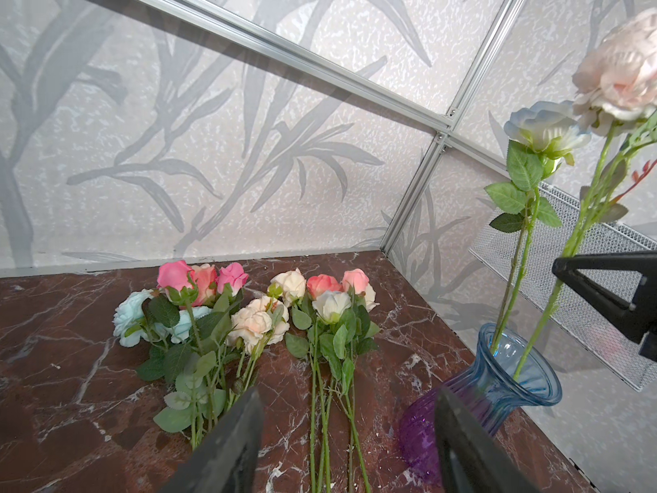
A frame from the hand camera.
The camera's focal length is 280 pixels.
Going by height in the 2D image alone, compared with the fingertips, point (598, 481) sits lower.
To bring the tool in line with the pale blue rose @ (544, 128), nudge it right.
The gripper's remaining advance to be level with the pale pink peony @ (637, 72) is 0.165 metres.
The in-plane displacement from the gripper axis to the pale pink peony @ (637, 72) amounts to 0.211 metres to the right and 0.103 metres up.
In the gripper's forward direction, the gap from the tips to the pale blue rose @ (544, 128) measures 0.274 metres.
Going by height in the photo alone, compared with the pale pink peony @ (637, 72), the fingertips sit lower.
